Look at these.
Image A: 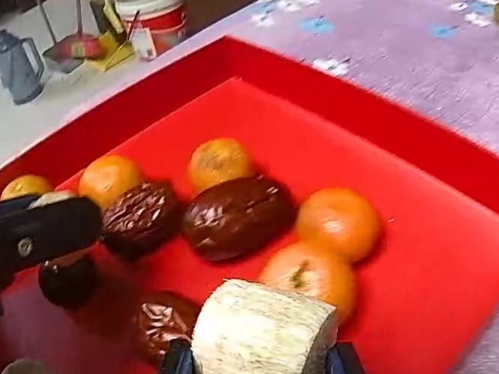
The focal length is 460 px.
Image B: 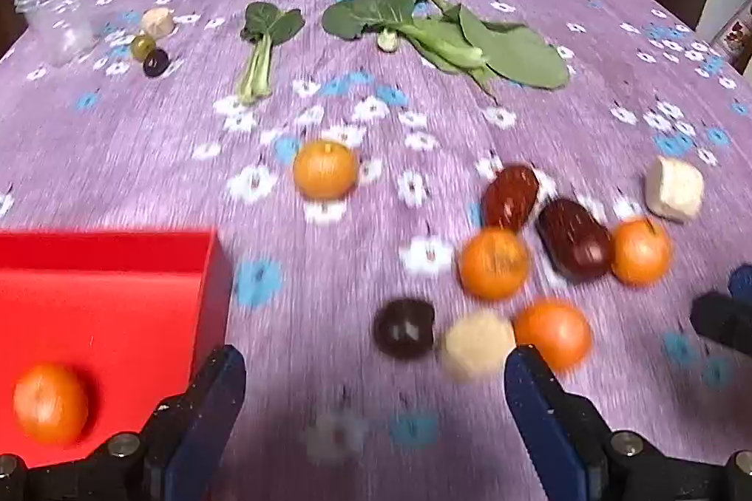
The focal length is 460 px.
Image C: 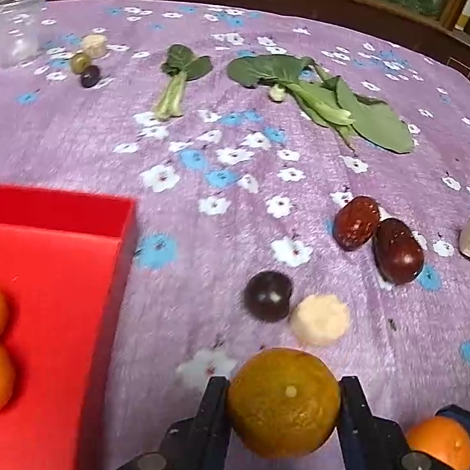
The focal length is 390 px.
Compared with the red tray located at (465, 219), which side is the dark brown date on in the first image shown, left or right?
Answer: Left.
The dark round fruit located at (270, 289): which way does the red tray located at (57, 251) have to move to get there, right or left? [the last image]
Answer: Right.
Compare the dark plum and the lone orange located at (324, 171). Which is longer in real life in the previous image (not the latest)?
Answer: The lone orange.
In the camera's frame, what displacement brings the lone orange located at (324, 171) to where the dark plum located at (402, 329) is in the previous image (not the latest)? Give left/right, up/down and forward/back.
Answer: Right: 36 millimeters, then down: 69 millimeters, then back: 48 millimeters.
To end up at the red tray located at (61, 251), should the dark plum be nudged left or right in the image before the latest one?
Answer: Left.
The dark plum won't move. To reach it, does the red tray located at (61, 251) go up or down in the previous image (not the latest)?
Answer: Down.
